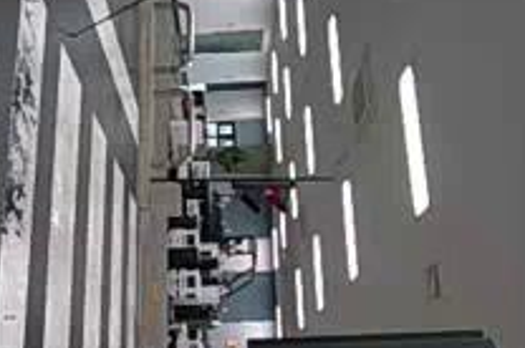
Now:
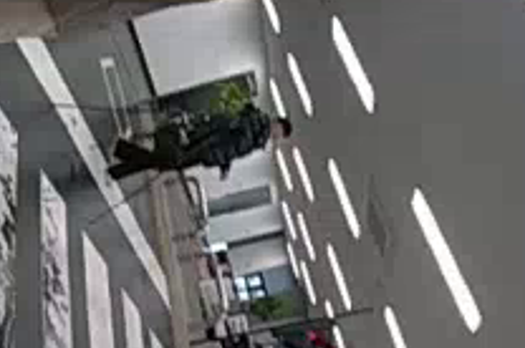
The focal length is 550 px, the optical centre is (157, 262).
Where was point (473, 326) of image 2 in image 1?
[419, 211]
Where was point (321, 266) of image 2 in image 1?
[295, 126]
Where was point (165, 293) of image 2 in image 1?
[135, 126]
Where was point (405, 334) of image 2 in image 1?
[356, 207]
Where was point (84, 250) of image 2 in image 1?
[60, 65]
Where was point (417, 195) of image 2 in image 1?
[407, 74]
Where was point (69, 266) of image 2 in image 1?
[43, 78]
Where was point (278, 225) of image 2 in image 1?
[263, 76]
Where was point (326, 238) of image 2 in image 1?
[307, 99]
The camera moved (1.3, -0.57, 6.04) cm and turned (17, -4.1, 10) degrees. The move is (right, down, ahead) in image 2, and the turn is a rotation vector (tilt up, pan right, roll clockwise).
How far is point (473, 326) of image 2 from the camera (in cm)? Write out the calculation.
In image 1: (419, 211)
Lens distortion: small
Without the rotation = (419, 211) rotated by (-17, 4.1, -10) degrees = (471, 325)
Parallax in x = 471 - 473 = -2 px, too small to triangulate
Depth by eye: about 421.9 cm
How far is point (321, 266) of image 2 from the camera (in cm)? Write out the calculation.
In image 1: (295, 126)
Lens distortion: small
Without the rotation = (295, 126) rotated by (-17, 4.1, -10) degrees = (321, 265)
Parallax in y = 265 - 266 = -1 px, too small to triangulate
Depth by eye: about 877.1 cm
